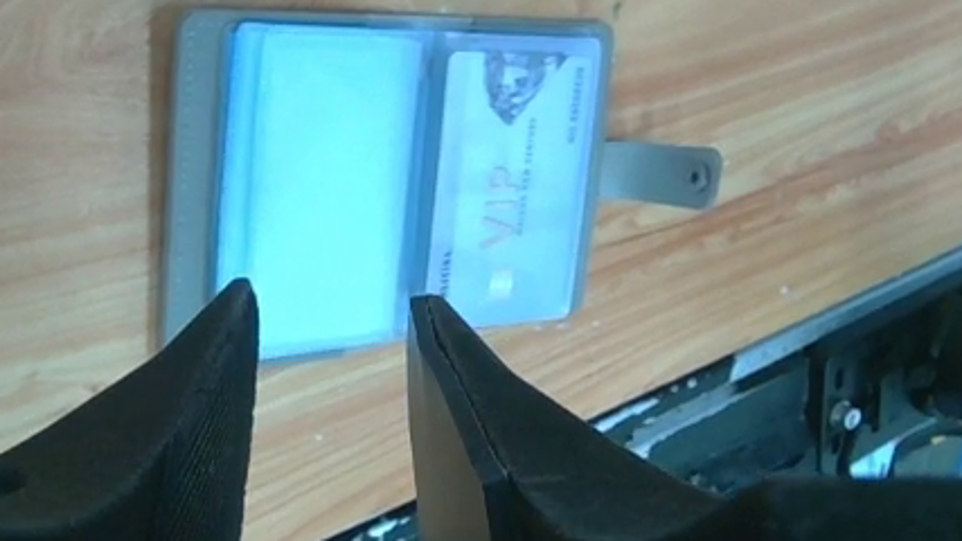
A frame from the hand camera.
What lateral offset do the fingertips have to make up to be aligned with the pale card located at (323, 181)? Answer in m.
0.005 meters left
I need to know whether the printed card located at (512, 181) is less than 0.09 meters from the hand's fingertips.
(a) No
(b) Yes
a
remaining TCP advance to the pale card located at (323, 181)?
(a) 0.282 meters
(b) 0.098 meters
(c) 0.478 meters
(d) 0.166 meters
b
